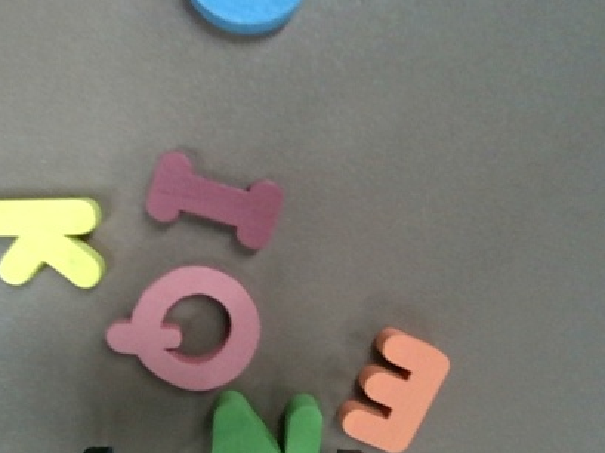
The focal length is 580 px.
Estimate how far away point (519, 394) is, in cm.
16.8
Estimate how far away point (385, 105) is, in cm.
14.9
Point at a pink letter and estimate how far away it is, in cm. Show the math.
Location: (144, 335)
Opposite edges: (147, 288), (237, 375)
Size in the image = √((237 − 147)² + (375 − 288)²) = 125 px
True size ≈ 3.3 cm
Distance from the camera = focal length × true size ÷ size in the image = 580 × 3.3 ÷ 125 = 15.3 cm
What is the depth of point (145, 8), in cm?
13.9
